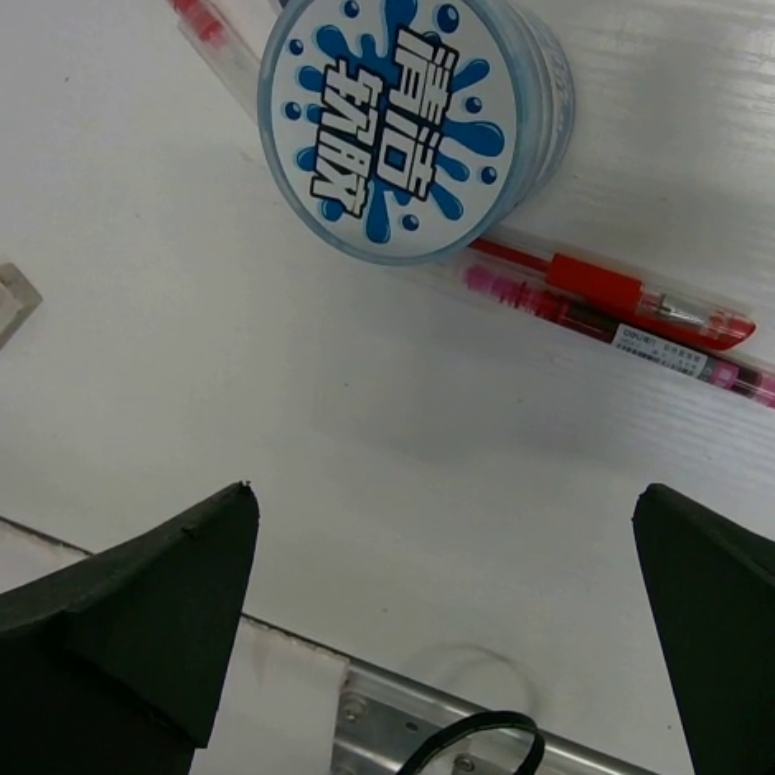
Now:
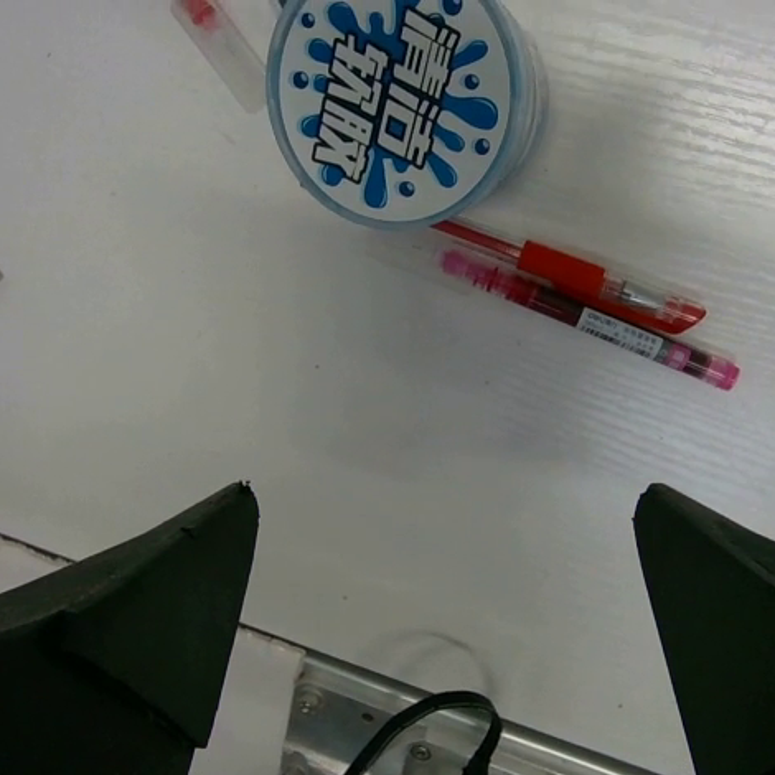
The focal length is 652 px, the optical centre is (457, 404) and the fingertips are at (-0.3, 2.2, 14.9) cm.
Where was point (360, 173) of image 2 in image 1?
[360, 207]
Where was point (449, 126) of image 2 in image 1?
[452, 153]
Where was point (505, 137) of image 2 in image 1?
[513, 164]
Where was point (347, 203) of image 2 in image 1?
[348, 239]
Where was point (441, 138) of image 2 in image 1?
[444, 167]
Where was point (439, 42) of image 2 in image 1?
[436, 62]
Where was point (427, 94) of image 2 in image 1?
[427, 120]
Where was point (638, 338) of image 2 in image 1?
[680, 356]
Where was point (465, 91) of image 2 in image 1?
[467, 115]
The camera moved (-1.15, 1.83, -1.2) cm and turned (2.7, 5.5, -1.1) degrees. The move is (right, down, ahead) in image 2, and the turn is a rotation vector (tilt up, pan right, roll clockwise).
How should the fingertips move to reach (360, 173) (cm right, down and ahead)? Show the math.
In image 1: (360, 207)
Lens distortion: small
Corrected for the turn = (360, 207) rotated by (-2.7, -5.5, 1.1) degrees = (300, 234)
Parallax in y = 234 - 173 = 61 px
Pixels from centre = 234 - 404 = -170 px
Depth = (focal length × move down - pixels from centre × move ahead) / parallax = (652 × 1.83 - (-170) × (-1.2)) / 61 = (1193.16 - 204) / 61 = 989.16 / 61 = 16.2 cm
Right of the camera = (x - centre x) × depth / focal length = (360 - 457) × 16.2 / 652 = -2.4 cm
Down from the camera = (y - centre y) × depth / focal length = (173 - 404) × 16.2 / 652 = -5.7 cm
Offset = (right, down, depth) - fingertips = (-2.4, -5.7, 16.2) - (-0.3, 2.2, 14.9) = (-2.1, -7.9, 1.3) cm
Between the fingers? no
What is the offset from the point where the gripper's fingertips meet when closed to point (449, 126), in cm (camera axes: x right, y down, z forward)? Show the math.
In image 1: (452, 153)
Lens distortion: small
Corrected for the turn = (452, 153) rotated by (-2.7, -5.5, 1.1) degrees = (394, 186)
Parallax in y = 186 - 126 = 60 px
Pixels from centre = 186 - 404 = -218 px
Depth = (focal length × move down - pixels from centre × move ahead) / parallax = (652 × 1.83 - (-218) × (-1.2)) / 60 = (1193.16 - 261.6) / 60 = 931.56 / 60 = 15.5 cm
Right of the camera = (x - centre x) × depth / focal length = (449 - 457) × 15.5 / 652 = -0.2 cm
Down from the camera = (y - centre y) × depth / focal length = (126 - 404) × 15.5 / 652 = -6.6 cm
Offset = (right, down, depth) - fingertips = (-0.2, -6.6, 15.5) - (-0.3, 2.2, 14.9) = (0.1, -8.8, 0.6) cm
Between the fingers? no
